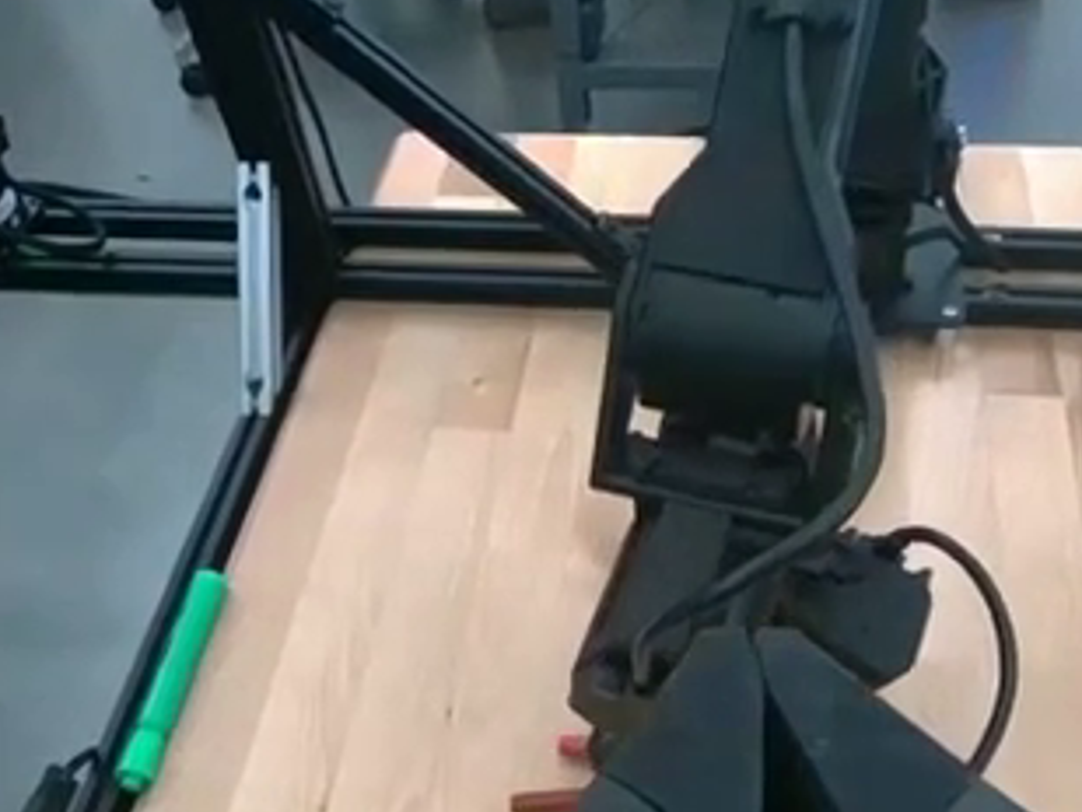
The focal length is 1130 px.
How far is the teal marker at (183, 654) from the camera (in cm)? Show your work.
Physical span ≈ 12.1 cm
Edges: (130, 788), (217, 570)
Span in pixels = √((217 − 130)² + (788 − 570)²) = 235 px
Depth = focal length × physical span ÷ span in pixels = 1130 × 12.1 ÷ 235 = 58.2 cm
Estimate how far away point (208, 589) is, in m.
0.598
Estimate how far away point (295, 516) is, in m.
0.645
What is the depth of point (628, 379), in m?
0.361
